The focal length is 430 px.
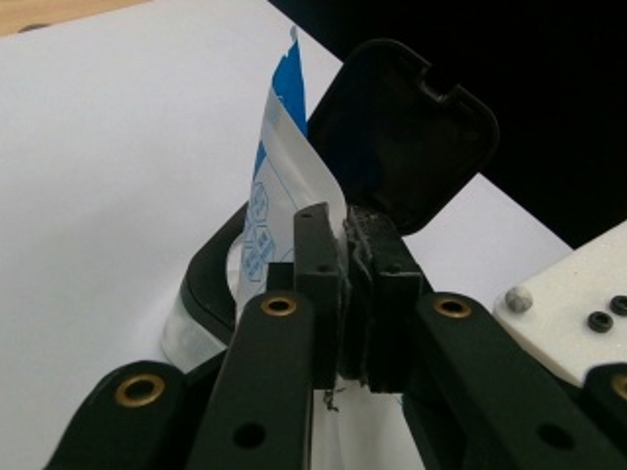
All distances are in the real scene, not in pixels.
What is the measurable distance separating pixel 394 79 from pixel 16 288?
210 millimetres

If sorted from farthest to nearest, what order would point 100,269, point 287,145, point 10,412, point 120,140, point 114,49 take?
point 114,49 → point 120,140 → point 100,269 → point 10,412 → point 287,145

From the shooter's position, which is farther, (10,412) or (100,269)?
(100,269)

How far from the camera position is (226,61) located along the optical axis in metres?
0.381

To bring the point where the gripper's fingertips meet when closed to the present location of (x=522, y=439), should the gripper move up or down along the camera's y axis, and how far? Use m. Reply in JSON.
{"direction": "down", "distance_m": 0.021}

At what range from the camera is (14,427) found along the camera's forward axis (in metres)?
0.180

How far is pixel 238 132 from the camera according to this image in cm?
33.8

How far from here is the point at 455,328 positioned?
70mm

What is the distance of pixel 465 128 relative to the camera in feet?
0.586

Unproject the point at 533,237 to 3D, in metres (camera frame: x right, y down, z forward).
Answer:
(0.220, 0.003, 0.432)

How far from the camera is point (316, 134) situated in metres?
0.201

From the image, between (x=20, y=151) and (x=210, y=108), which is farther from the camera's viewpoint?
(x=210, y=108)

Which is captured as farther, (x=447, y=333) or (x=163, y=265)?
(x=163, y=265)

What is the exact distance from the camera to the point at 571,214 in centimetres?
63.3

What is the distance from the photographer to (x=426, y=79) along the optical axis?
0.580 ft

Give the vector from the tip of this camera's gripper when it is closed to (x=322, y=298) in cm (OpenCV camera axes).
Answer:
(-0.4, 1.0, -2.9)

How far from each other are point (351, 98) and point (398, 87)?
0.021 metres

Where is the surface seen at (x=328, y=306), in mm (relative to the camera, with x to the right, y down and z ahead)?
(3, 14, 83)

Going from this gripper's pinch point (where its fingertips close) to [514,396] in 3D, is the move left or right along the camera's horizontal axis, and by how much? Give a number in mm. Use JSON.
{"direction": "right", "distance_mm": 21}

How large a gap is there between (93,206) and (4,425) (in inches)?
4.90

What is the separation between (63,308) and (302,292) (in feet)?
0.609

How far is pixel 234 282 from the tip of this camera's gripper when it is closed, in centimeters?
7.3

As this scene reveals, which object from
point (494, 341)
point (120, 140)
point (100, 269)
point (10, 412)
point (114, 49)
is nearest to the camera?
point (494, 341)

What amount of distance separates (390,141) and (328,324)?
127 mm

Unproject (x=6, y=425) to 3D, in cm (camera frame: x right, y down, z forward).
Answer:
(-13.4, 8.4, 17.9)

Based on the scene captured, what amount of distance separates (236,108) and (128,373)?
0.320 meters

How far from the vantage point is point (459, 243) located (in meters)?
0.378
